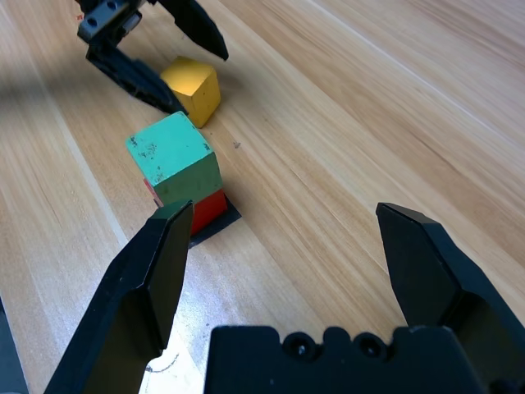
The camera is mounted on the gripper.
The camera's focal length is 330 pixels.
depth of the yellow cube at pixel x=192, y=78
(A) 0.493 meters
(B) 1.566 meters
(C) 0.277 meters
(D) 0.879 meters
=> (C)
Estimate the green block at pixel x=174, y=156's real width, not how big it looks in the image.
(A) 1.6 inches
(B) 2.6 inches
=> (A)
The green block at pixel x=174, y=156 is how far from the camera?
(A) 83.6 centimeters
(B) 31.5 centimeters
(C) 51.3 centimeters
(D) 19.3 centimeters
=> (D)
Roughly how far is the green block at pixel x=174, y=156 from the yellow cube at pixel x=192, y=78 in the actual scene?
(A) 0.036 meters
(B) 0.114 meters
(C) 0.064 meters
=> (B)
